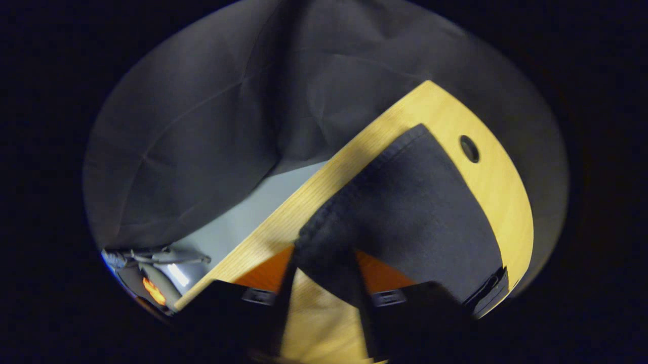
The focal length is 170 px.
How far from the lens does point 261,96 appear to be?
347mm

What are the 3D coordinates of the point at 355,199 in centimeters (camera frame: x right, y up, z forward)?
(2.9, -1.5, 15.0)

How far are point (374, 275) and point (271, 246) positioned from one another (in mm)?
105

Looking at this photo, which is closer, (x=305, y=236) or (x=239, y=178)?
(x=305, y=236)

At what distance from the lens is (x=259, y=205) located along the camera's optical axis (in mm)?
948

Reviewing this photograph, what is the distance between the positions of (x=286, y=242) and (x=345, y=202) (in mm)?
74

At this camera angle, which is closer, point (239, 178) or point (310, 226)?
point (310, 226)

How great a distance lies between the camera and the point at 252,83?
285 mm

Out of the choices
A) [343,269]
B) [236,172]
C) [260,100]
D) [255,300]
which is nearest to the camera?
[255,300]

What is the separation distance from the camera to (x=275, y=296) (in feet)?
0.223

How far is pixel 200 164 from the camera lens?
41.7 cm

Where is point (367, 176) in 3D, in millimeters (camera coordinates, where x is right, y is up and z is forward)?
(42, 10, 151)

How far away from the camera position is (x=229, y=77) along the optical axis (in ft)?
0.746

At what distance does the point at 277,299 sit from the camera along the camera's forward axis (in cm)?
6.8

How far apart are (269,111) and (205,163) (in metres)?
0.285

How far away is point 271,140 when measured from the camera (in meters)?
0.579

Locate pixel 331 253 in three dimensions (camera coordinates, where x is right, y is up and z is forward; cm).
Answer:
(0.7, -7.5, 14.5)

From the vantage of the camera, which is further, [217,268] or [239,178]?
[239,178]

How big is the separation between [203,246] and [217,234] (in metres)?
0.212

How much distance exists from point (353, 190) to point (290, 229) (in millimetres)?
74

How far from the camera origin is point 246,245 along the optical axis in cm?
14.8

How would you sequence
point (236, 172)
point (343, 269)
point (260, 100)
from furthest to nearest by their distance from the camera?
point (236, 172)
point (260, 100)
point (343, 269)

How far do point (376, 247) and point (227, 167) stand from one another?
1.946ft
